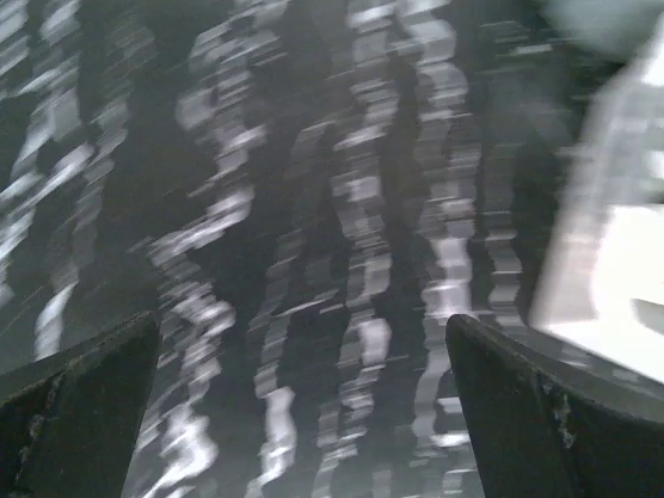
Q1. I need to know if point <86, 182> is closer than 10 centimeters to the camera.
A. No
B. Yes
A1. A

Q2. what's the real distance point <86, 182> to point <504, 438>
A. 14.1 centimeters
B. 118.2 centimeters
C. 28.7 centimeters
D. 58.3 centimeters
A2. C

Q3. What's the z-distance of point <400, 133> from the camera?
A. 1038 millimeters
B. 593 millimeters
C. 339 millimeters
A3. C

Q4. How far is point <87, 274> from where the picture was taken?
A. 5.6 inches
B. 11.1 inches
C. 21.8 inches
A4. B

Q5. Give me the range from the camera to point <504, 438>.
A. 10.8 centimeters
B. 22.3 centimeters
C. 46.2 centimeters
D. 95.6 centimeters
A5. A

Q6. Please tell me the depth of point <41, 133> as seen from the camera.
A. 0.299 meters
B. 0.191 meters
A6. A

